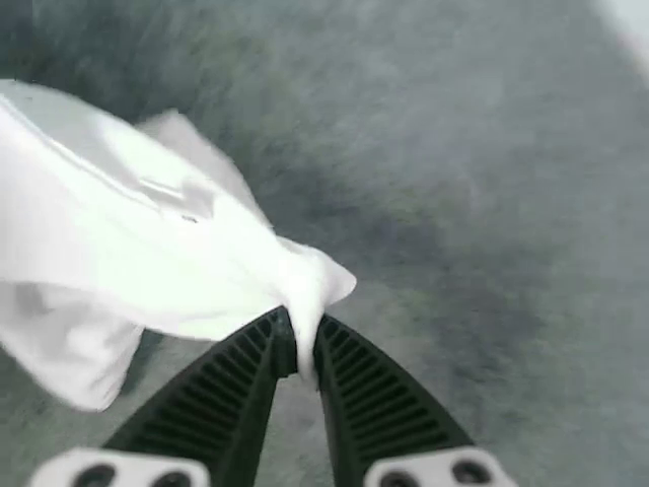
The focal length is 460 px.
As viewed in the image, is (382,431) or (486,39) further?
(486,39)

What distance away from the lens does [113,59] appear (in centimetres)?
26.4

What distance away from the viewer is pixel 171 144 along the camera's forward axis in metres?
0.259

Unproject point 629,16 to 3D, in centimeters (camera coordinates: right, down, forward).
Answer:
(22.0, -16.9, 33.9)

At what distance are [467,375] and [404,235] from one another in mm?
108

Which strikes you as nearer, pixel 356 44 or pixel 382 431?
pixel 382 431

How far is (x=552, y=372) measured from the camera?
0.333 meters

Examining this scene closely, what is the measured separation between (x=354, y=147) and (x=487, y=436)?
221 millimetres

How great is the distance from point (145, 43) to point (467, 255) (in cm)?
24.3

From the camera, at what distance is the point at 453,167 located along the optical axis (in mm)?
312

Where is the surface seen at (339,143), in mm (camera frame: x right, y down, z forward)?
(3, -65, 294)

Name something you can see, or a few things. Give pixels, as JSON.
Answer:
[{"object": "white shirt", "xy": [133, 245]}]

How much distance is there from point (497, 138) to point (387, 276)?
0.123 meters

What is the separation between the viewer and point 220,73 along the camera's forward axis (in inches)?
10.88

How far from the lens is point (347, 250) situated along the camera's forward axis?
0.298 meters

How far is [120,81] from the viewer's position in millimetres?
265

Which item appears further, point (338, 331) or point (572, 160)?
point (572, 160)

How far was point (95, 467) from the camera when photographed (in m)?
0.070
